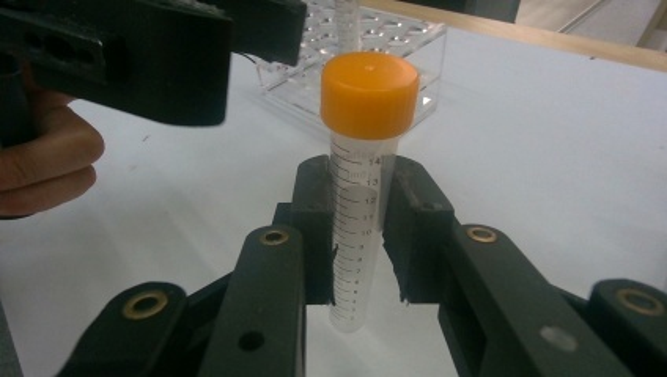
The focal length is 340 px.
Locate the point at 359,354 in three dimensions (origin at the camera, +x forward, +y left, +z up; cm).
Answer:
(16.4, -1.3, -8.0)

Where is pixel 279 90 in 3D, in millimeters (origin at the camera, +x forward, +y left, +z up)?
(350, 55, 100)

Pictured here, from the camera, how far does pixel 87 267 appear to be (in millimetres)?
213

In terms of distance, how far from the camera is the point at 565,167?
240 millimetres

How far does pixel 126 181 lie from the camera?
10.61 inches

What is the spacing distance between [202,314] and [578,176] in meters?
0.259

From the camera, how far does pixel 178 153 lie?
29.0 centimetres

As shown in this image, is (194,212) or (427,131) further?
(427,131)

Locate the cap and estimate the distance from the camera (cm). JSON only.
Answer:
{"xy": [367, 84], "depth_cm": 6.1}

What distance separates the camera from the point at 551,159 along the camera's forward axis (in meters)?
0.247

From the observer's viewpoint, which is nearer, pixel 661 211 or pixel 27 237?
pixel 661 211

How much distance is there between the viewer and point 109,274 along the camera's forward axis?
20.9cm

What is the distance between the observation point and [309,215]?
0.069m

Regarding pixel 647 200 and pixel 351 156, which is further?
pixel 647 200

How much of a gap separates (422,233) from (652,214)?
0.220 m

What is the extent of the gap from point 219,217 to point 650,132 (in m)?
0.325

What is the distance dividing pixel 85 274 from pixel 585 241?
0.301 metres

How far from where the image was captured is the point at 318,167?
0.087 meters
